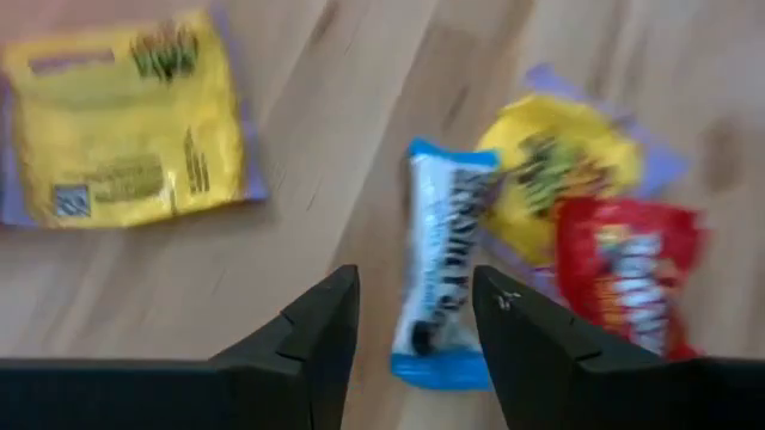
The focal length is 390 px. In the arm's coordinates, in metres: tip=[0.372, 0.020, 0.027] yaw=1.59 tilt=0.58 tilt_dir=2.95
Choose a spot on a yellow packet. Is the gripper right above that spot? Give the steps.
Yellow packet: at (132, 136)
Where the gripper would land: (403, 289)
Error right in the image ≈ -0.097 m
Error up in the image ≈ 0.053 m
Image right, in the arm's axes = (cos(yaw), sin(yaw)) = (cos(1.59), sin(1.59)) = (-0.019, 1.000)
Image up, in the arm's axes = (-sin(yaw), cos(yaw)) = (-1.000, -0.019)
Move = error right × image right + error up × image up = -0.097 × (-0.019, 1.000) + 0.053 × (-1.000, -0.019) = (-0.051, -0.098) m
Goal = tip + move = (0.372, 0.020) + (-0.051, -0.098) = (0.321, -0.078) m
Length of the move = √((-0.051)² + (-0.098)²) = 0.110 m
Lined up (within 0.02 m)? 0.110 ≥ 0.02, so no
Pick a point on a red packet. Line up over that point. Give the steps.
Red packet: at (628, 240)
Where the gripper would land: (403, 289)
Error right in the image ≈ 0.081 m
Error up in the image ≈ 0.017 m
Image right, in the arm's axes = (cos(yaw), sin(yaw)) = (cos(1.59), sin(1.59)) = (-0.019, 1.000)
Image up, in the arm's axes = (-sin(yaw), cos(yaw)) = (-1.000, -0.019)
Move = error right × image right + error up × image up = 0.081 × (-0.019, 1.000) + 0.017 × (-1.000, -0.019) = (-0.019, 0.081) m
Goal = tip + move = (0.372, 0.020) + (-0.019, 0.081) = (0.353, 0.101) m
Length of the move = √((-0.019)² + 0.081²) = 0.083 m
Lined up to begin with (within 0.02 m)? 0.083 ≥ 0.02, so no
